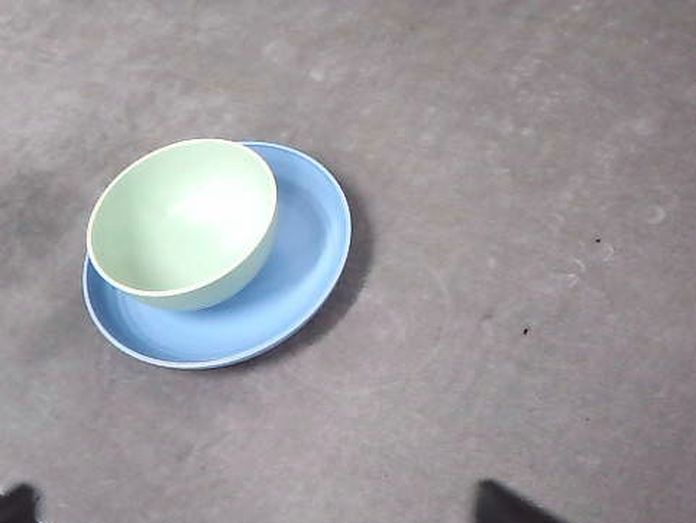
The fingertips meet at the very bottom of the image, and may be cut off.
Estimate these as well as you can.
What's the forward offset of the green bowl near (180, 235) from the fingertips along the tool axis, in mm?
382 millimetres along the approach axis.
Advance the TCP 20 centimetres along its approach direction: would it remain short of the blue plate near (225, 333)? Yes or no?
Yes.
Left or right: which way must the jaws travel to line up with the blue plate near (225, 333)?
That's left.
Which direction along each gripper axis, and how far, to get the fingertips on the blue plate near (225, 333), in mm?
Move the gripper 20 millimetres left, 81 millimetres down and 313 millimetres forward.
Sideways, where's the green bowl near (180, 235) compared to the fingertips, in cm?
Looks like 5.6 centimetres left.
